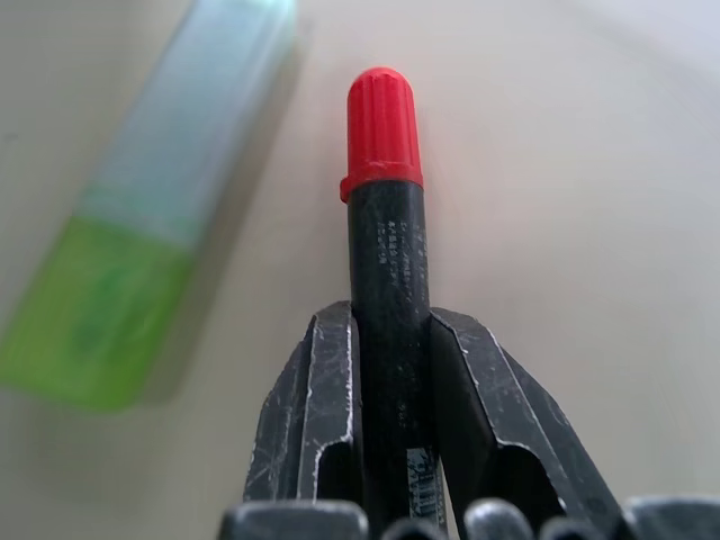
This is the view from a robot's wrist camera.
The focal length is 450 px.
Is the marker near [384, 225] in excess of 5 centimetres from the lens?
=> yes
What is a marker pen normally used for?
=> Writing or drawing
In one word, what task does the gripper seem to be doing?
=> Grasping
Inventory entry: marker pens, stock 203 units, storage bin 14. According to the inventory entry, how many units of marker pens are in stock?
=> There are 203 units of marker pens in stock.
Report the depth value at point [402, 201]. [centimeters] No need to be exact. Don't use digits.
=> ten centimetres
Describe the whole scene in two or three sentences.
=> A dark gripper with scratched, worn jaws holds a black marker with a red cap over a pale, plain surface. To the left lies a blurry, elongated object that is bright green at one end and pale bluish at the other.
